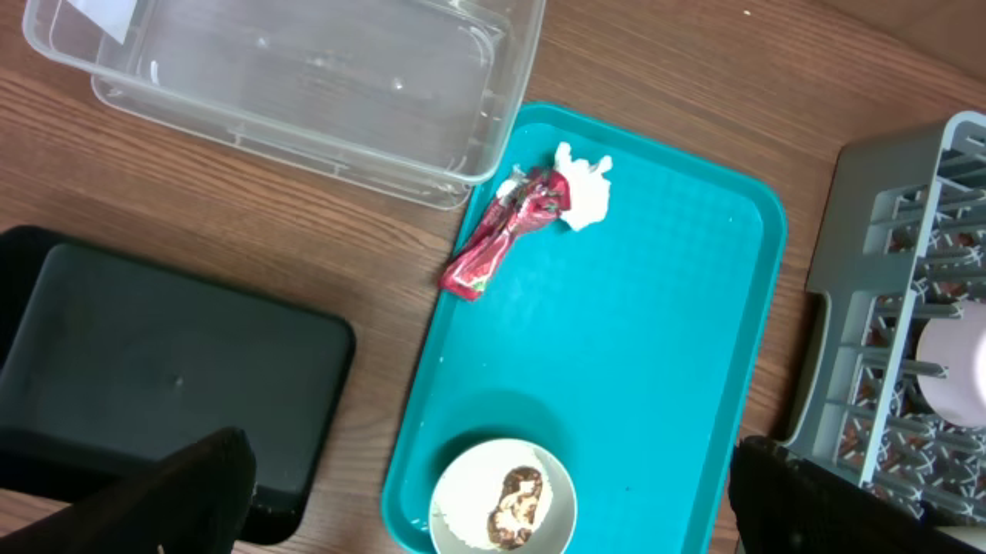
**Would the gripper fingertips be able to reach the tray located at x=593, y=360 by moving at most 200 mm in a straight line? Return JSON.**
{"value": false}

**So in this frame, is the bowl located at x=467, y=493 off to the right or the left of the gripper? Return JSON.**
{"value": "left"}

**can you tell me if the tray located at x=593, y=360 is down or up from the bowl located at x=467, y=493 in the picture? Return JSON.**
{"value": "up"}

